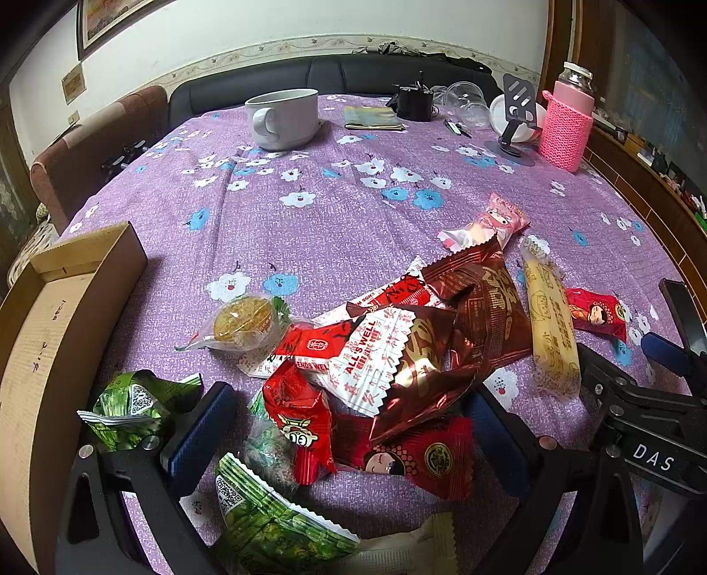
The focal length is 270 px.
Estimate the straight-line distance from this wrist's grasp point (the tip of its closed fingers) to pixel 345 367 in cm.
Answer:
5.0

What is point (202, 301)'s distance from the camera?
0.469ft

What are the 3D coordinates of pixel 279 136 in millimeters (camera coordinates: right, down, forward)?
(-76, -184, 248)

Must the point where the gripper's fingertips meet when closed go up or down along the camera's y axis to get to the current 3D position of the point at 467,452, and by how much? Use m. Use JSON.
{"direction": "down", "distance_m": 0.021}

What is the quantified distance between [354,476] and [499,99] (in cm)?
50.1

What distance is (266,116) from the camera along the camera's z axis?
0.21m

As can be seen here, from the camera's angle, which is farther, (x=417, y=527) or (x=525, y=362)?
(x=525, y=362)

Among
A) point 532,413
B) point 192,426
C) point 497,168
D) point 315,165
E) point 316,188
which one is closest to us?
point 192,426

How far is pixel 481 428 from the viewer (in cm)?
8.5

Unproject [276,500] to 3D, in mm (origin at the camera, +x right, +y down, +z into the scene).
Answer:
(-23, 62, 68)

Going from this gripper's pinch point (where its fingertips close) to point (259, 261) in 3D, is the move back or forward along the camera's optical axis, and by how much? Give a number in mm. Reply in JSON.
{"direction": "forward", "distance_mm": 29}

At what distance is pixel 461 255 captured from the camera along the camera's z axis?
12.7 cm

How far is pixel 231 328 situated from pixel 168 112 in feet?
5.65

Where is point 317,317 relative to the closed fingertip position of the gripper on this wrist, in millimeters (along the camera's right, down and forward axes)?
(-16, -28, 3)

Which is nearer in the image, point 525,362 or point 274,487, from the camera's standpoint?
point 274,487

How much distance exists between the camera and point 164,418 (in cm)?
7.7

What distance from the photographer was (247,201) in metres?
0.20

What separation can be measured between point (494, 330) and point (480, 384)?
1.02 inches

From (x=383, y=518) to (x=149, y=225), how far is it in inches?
10.77

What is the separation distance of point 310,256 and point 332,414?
0.336ft

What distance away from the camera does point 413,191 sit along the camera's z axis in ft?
0.65

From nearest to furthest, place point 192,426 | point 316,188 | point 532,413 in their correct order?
point 192,426 < point 532,413 < point 316,188

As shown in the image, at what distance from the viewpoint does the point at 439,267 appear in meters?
0.13

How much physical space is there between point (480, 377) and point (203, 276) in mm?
161

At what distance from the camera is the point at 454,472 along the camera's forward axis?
0.08 meters

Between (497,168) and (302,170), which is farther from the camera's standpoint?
(497,168)

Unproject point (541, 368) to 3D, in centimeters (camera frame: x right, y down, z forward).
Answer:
(8.5, 2.8, 9.5)
